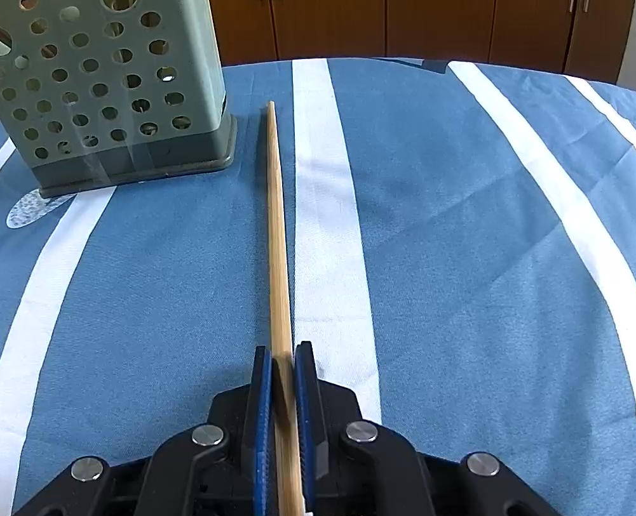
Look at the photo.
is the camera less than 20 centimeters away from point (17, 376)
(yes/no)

yes

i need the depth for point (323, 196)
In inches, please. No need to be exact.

7 inches

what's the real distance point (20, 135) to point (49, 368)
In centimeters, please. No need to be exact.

14 centimeters

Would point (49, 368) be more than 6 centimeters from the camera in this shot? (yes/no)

yes

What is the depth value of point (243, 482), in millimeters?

63 millimeters

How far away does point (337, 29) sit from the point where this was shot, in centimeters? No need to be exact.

115 centimeters

